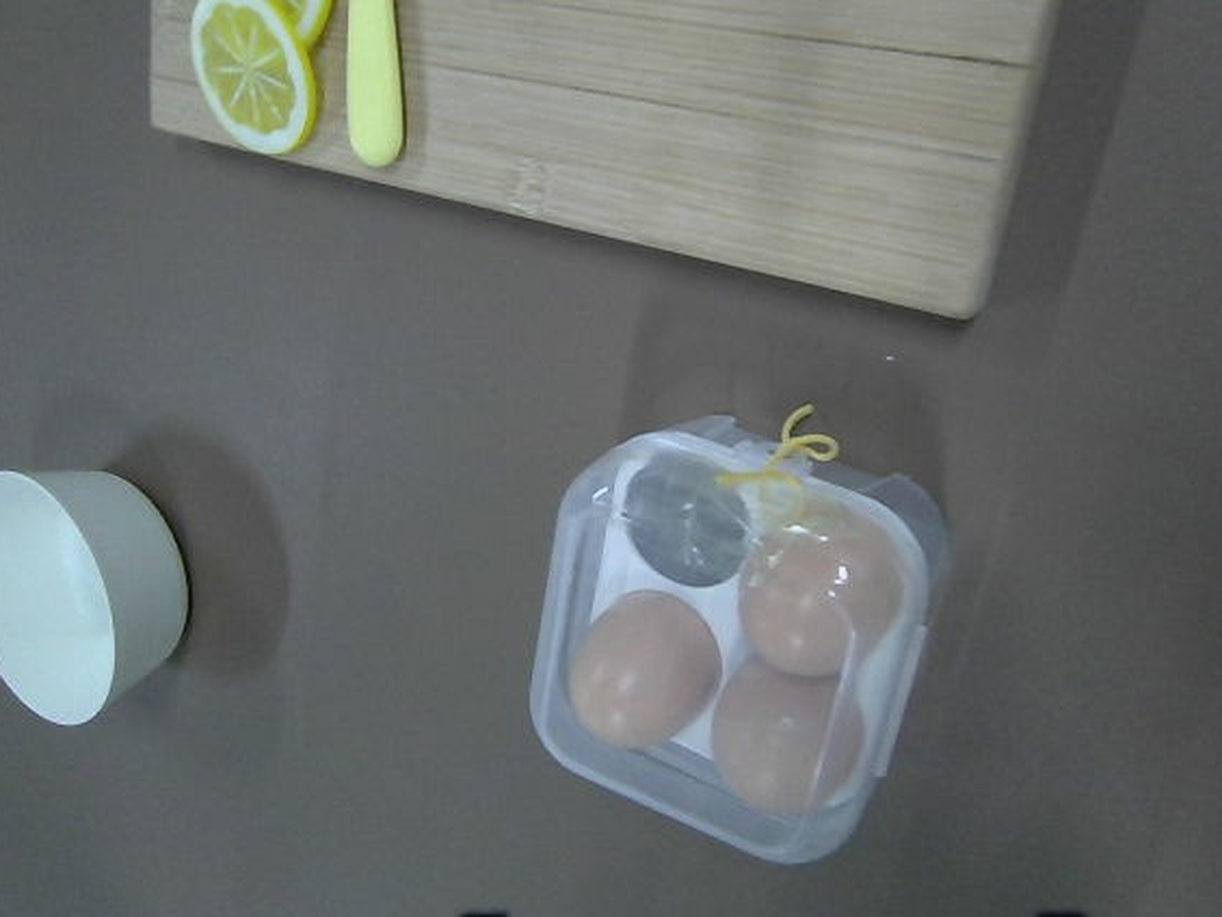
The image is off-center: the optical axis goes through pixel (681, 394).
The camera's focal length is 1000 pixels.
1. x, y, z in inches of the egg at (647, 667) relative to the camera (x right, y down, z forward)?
[-0.4, 3.1, 11.5]
